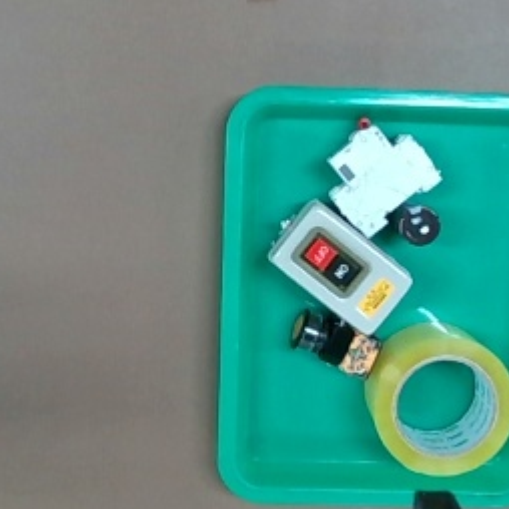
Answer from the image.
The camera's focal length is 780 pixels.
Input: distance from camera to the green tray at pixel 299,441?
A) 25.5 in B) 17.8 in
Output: A
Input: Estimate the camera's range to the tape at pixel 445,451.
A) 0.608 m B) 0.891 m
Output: A
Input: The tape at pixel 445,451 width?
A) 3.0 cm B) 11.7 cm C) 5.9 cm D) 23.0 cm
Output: B
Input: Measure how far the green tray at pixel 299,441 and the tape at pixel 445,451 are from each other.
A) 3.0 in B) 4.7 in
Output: B
